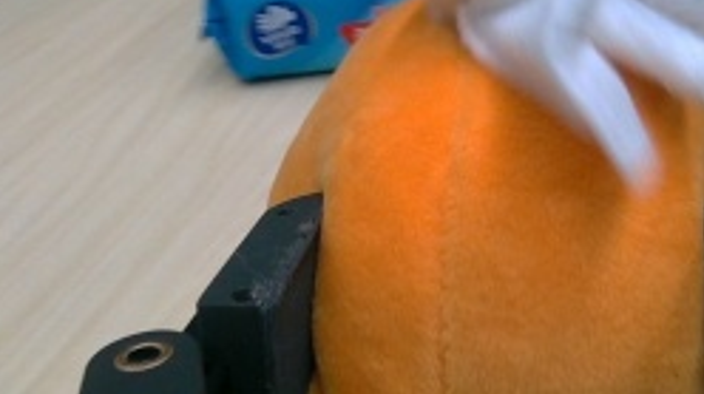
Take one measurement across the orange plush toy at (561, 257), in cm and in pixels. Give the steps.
Real size ≈ 5.2 cm
Opposite edges: (319, 257), (702, 257)
Size in the image = 702 - 319 = 383 px
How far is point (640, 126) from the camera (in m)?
0.085
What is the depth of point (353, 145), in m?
0.087
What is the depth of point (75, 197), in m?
0.281
